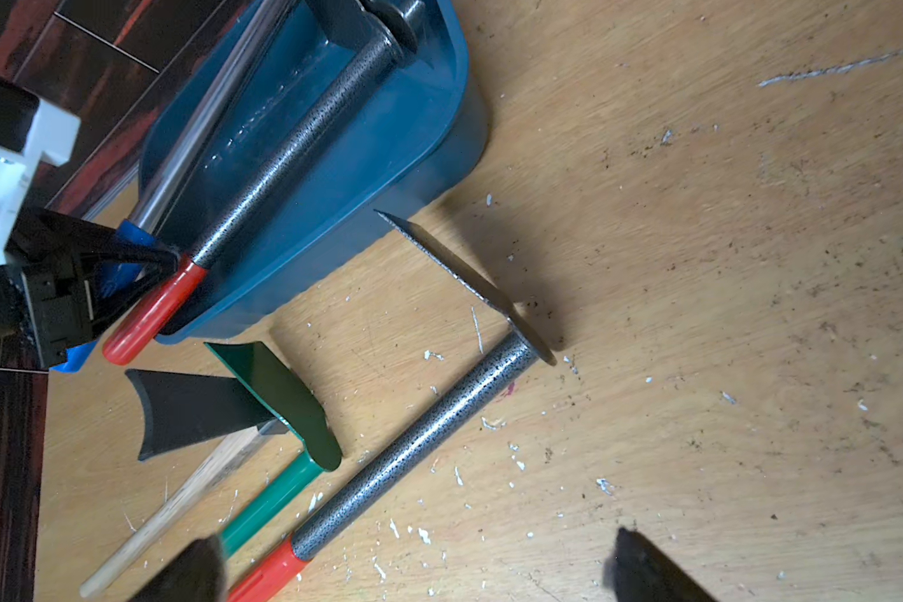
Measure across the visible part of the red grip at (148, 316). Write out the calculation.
True size ~ 10.6 cm
Edge pixels: (110, 361), (195, 263)
Size in the image = sqrt((195 - 110)**2 + (361 - 263)**2) = 130 px
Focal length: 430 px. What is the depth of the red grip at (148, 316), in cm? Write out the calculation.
Distance from the camera = focal length * true size / size in the image = 430 * 10.6 / 130 = 35.1 cm
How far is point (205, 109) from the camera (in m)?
0.32
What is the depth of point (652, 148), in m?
0.25
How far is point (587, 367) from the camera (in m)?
0.25
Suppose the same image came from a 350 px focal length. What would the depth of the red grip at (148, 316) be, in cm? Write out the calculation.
Distance from the camera = focal length * true size / size in the image = 350 * 10.6 / 130 = 28.5 cm
